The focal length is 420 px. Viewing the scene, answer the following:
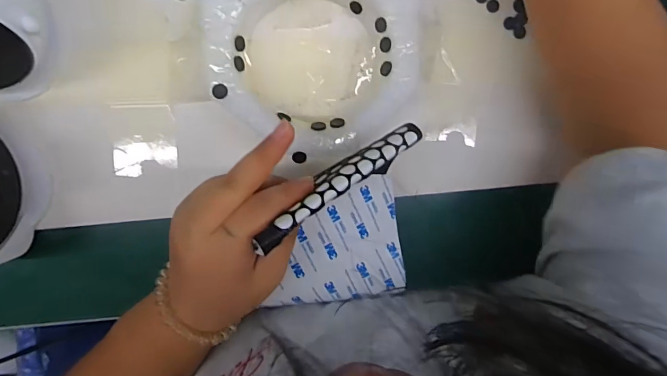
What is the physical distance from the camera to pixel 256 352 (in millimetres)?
289

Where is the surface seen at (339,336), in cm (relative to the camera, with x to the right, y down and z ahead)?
(0.4, 10.3, 29.0)

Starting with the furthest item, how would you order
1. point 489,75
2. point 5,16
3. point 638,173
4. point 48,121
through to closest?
point 489,75 → point 48,121 → point 638,173 → point 5,16

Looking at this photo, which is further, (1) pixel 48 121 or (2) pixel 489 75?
(2) pixel 489 75

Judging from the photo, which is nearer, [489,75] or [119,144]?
[119,144]

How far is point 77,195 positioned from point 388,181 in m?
0.229

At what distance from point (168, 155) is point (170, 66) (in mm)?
65

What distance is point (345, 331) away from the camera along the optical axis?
11.59 inches

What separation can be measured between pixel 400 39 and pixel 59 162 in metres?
0.256

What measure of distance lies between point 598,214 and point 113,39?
0.339m

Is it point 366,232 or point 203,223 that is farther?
point 366,232

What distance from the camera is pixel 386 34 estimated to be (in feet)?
0.953

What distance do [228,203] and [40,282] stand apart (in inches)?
8.44

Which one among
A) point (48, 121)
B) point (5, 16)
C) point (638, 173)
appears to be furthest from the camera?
point (48, 121)

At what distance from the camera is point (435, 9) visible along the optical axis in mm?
322

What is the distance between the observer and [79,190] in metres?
0.305

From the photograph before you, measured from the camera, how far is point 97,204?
308 millimetres

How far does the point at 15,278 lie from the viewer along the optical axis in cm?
31.5

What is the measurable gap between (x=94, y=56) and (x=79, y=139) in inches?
2.36

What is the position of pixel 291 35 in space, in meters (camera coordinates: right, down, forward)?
(-0.031, -0.114, 0.313)

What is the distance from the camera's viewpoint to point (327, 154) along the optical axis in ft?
0.958

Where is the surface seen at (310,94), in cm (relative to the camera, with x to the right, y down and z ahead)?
(-1.8, -7.2, 31.9)

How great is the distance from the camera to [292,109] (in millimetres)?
319
